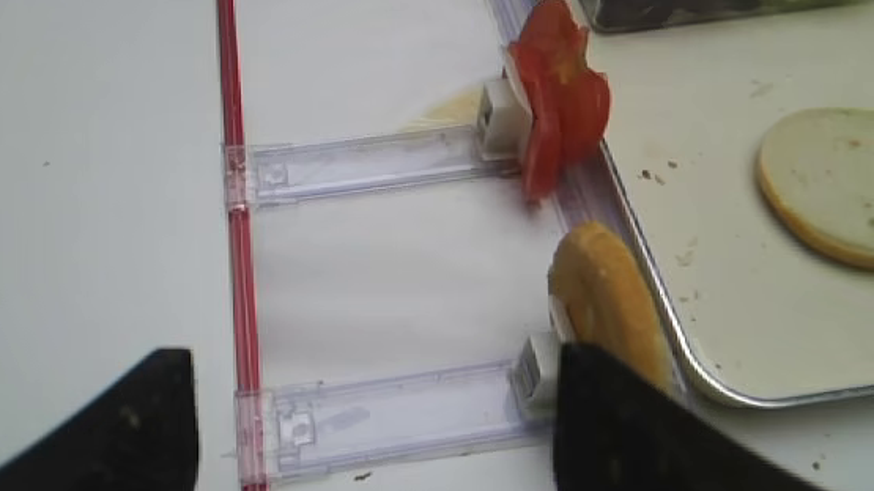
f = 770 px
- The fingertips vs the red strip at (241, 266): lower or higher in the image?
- lower
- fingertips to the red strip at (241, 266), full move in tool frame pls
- left: 5.7 centimeters, down: 7.4 centimeters, forward: 21.1 centimeters
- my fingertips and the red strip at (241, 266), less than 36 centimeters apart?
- yep
